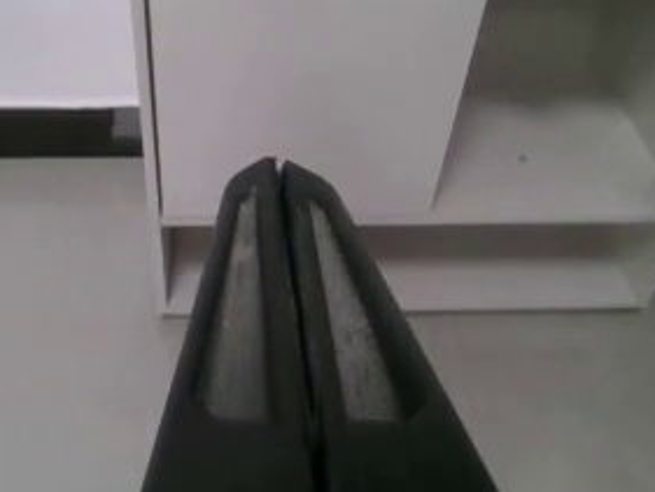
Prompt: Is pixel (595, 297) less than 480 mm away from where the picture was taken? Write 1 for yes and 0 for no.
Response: 0

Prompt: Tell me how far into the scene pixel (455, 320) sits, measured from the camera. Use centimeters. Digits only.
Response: 86.9

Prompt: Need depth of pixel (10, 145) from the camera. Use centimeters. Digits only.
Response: 93.9

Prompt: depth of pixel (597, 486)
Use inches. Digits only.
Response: 29.6

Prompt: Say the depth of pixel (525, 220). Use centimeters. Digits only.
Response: 76.9

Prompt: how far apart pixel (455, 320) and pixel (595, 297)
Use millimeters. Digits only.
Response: 157

